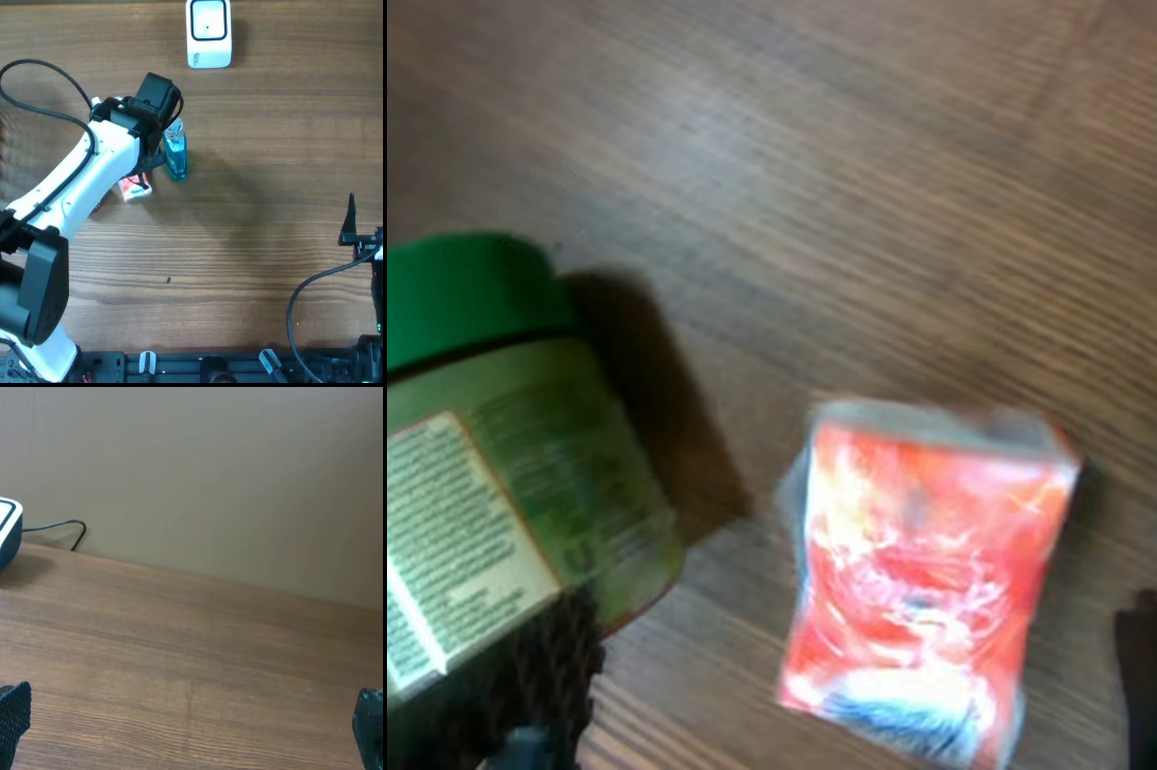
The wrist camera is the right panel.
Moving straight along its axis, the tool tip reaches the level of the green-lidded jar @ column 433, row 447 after 3.5 cm.
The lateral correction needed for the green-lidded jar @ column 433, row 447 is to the left.
